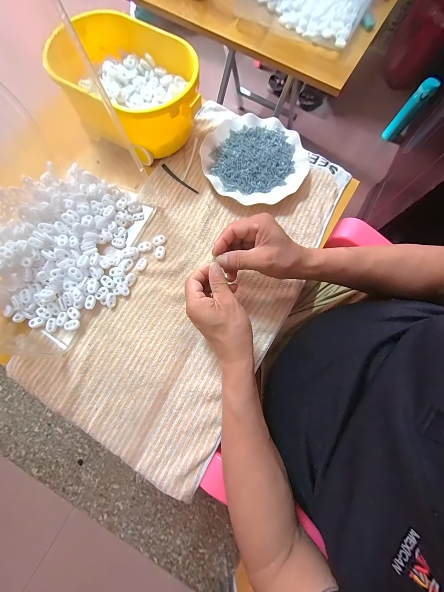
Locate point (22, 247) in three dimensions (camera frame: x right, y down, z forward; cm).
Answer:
(-28.8, -6.9, 32.1)

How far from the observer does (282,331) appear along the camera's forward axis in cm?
40.8

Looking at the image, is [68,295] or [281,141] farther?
[281,141]

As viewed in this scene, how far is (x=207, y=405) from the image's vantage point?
0.329 m

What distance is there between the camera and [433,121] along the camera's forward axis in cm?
109.2

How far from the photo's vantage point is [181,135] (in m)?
0.406

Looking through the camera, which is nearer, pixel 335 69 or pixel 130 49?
pixel 130 49

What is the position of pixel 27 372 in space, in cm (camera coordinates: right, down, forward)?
(-28.9, 11.4, 32.6)

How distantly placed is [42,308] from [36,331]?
0.120 ft

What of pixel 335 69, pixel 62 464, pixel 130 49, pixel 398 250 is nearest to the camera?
pixel 398 250

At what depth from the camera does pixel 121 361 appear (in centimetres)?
33.9

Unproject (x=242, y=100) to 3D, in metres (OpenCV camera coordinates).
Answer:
(0.088, -0.895, 1.102)

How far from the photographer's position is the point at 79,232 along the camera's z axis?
0.363m

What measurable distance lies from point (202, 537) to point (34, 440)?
624 mm

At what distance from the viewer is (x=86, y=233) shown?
0.363 m

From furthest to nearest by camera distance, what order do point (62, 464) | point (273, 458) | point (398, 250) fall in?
point (62, 464) → point (398, 250) → point (273, 458)

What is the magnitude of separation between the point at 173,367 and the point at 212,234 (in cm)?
23.1

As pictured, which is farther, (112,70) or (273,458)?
(112,70)

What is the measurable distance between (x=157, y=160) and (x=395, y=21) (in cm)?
155.1

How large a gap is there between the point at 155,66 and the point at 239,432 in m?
0.587

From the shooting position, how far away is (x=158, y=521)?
68.5 centimetres

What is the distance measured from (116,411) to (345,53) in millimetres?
849

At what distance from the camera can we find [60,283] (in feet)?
1.129
